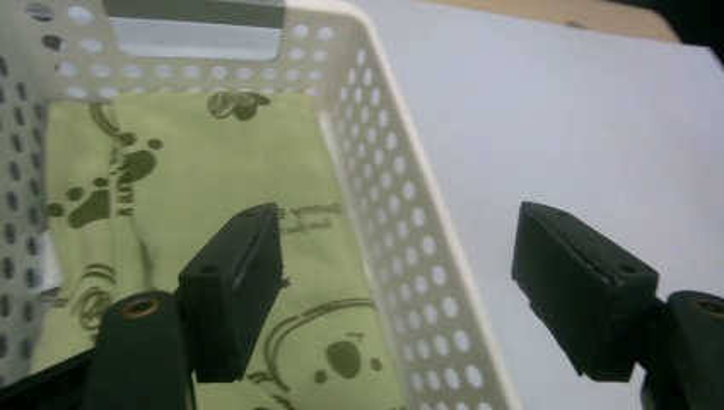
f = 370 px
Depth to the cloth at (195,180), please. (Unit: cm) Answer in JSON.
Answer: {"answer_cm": 19.9}
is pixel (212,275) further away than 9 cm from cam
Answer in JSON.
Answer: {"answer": false}
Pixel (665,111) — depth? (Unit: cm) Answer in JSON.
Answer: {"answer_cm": 44.6}
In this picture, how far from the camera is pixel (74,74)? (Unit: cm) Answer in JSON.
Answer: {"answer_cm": 18.5}
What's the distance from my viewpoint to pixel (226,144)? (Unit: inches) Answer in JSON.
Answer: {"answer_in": 8.3}
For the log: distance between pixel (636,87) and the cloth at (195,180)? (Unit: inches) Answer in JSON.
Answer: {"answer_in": 19.8}
